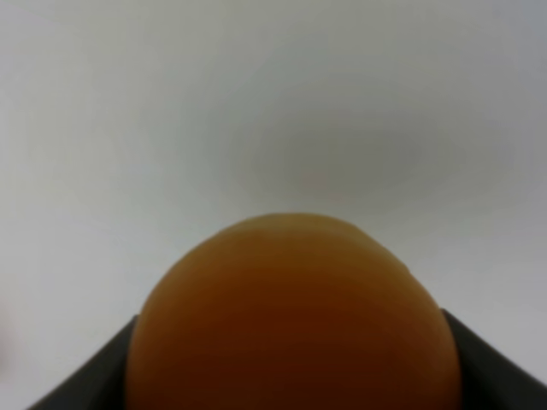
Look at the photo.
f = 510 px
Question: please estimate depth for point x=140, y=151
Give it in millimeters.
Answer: 179 millimeters.

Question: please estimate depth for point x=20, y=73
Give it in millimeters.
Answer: 172 millimeters.

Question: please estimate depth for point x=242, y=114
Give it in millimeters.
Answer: 172 millimeters.

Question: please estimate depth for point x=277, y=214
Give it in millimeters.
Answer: 180 millimeters.

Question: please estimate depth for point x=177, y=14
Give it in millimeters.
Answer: 163 millimeters.

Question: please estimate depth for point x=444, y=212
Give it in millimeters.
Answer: 179 millimeters.

